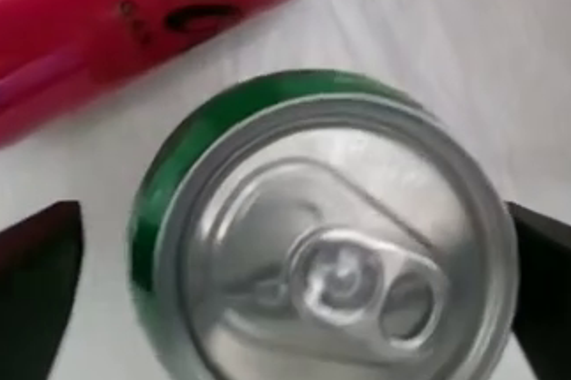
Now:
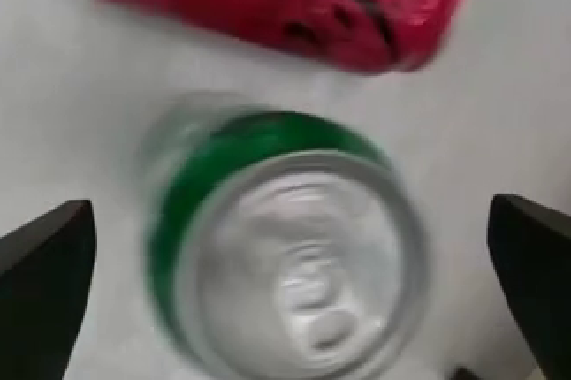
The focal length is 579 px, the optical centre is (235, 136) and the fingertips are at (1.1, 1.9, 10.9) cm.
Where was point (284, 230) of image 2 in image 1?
[270, 233]
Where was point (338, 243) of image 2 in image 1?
[341, 200]
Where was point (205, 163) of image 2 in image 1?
[145, 218]
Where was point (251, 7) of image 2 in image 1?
[125, 35]
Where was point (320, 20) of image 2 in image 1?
out of view
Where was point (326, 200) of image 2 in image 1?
[289, 170]
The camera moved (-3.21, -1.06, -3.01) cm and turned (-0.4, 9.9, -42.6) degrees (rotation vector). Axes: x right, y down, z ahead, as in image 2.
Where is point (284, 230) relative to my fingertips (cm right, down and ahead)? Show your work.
Match in image 1: (270, 233)
Lens distortion: small
With the camera's turn undone = (270, 233) rotated by (0.4, -9.9, 42.6) degrees = (104, 193)
Shift in x = 104 - 284 = -180 px
Pixels from centre = 104 - 235 = -131 px
Depth = (focal length * move right - pixels from centre * move ahead) / shift = (579 * (-3.21) - (-131) * (-3.01)) / (-180) = (-1858.59 - 394.31) / (-180) = -2252.9 / (-180) = 12.5 cm
Right of the camera = (x - centre x) * depth / focal length = (284 - 235) * 12.5 / 579 = 1.1 cm
Down from the camera = (y - centre y) * depth / focal length = (230 - 136) * 12.5 / 579 = 2.0 cm
Offset = (right, down, depth) - fingertips = (1.1, 2.0, 12.5) - (1.1, 1.9, 10.9) = (0.0, 0.1, 1.6) cm
Between the fingers? maybe
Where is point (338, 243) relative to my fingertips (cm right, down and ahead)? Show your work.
Match in image 1: (341, 200)
Lens distortion: small
With the camera's turn undone = (341, 200) rotated by (0.4, -9.9, 42.6) degrees = (180, 215)
Shift in x = 180 - 338 = -158 px
Pixels from centre = 180 - 235 = -55 px
Depth = (focal length * move right - pixels from centre * move ahead) / shift = (579 * (-3.21) - (-55) * (-3.01)) / (-158) = (-1858.59 - 165.55) / (-158) = -2024.14 / (-158) = 12.8 cm
Right of the camera = (x - centre x) * depth / focal length = (338 - 235) * 12.8 / 579 = 2.3 cm
Down from the camera = (y - centre y) * depth / focal length = (243 - 136) * 12.8 / 579 = 2.4 cm
Offset = (right, down, depth) - fingertips = (2.3, 2.4, 12.8) - (1.1, 1.9, 10.9) = (1.2, 0.5, 1.9) cm
Between the fingers? no
